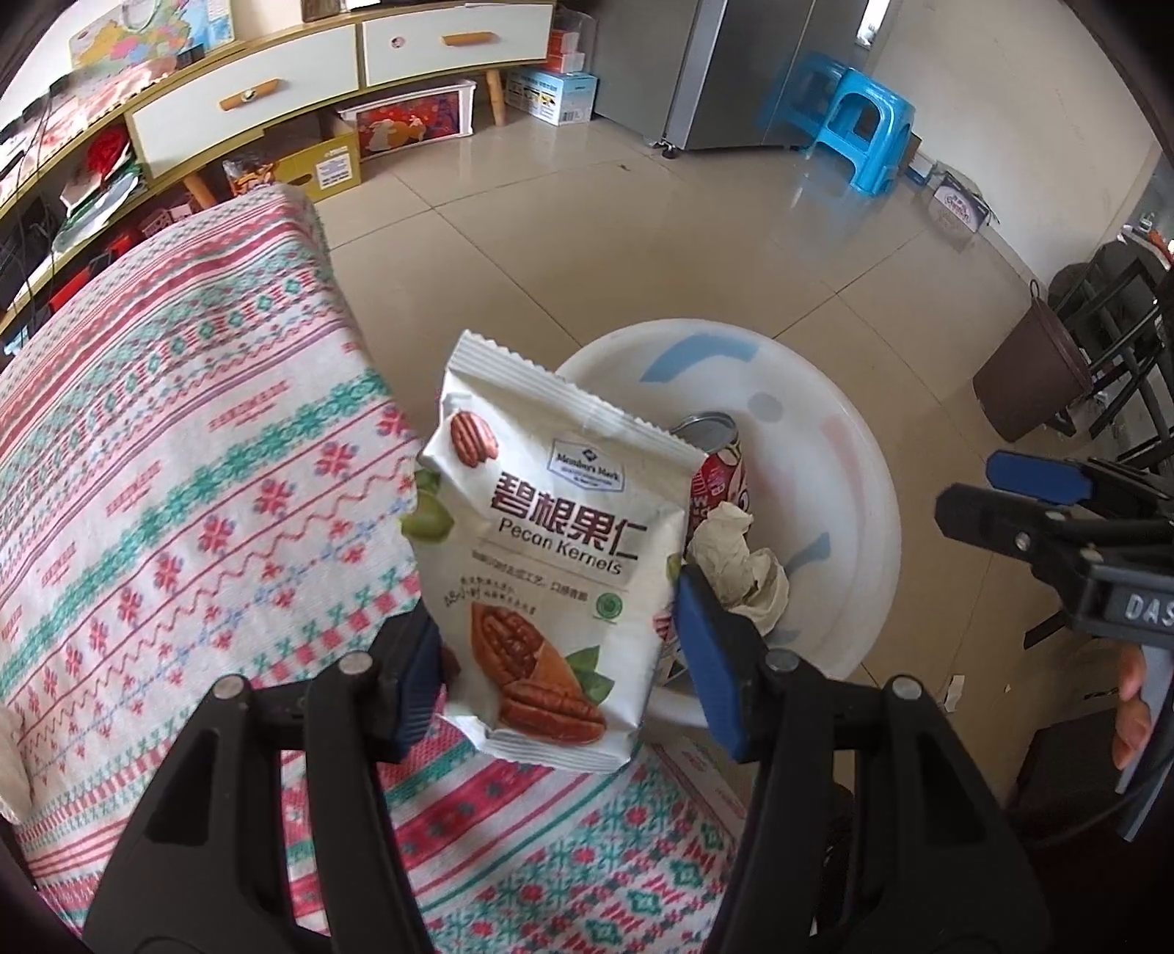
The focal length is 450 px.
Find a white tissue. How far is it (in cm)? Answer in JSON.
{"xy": [748, 581], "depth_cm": 23.4}
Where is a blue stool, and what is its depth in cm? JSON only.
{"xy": [874, 157], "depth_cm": 106.4}
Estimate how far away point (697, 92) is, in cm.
76.6
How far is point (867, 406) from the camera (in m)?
0.642
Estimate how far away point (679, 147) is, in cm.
92.0
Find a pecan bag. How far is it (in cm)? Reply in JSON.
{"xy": [544, 531], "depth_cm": 10.8}
